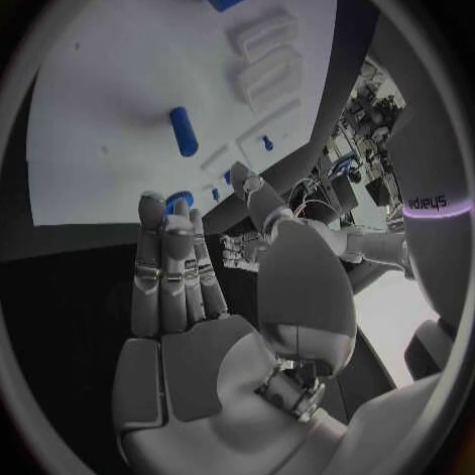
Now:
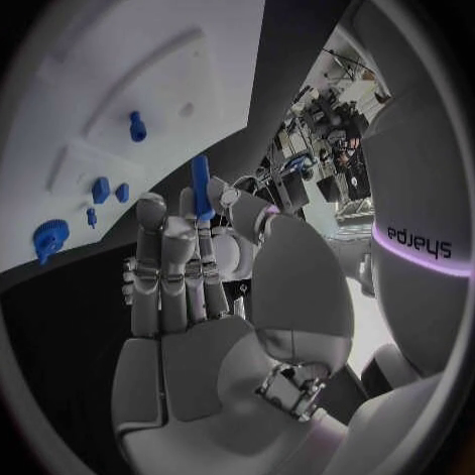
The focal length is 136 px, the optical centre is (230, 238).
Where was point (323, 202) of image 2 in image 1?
[373, 205]
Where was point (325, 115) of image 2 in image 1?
[366, 113]
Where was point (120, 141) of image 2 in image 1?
[251, 149]
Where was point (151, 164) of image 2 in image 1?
[255, 166]
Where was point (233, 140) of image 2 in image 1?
[299, 152]
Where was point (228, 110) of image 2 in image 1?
[301, 134]
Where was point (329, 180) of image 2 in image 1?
[377, 181]
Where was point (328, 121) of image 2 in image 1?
[370, 119]
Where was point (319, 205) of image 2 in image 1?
[368, 208]
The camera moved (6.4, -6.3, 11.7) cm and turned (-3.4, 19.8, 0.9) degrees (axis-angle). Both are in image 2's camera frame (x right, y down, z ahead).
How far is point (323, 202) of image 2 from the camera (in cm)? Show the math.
Same point in image 1: (373, 205)
Lens distortion: too large to triangulate
Depth by eye ~ 347.9 cm
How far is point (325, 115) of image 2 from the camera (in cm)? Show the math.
Same point in image 1: (366, 113)
Lens distortion: too large to triangulate
Depth by eye ~ 147.1 cm
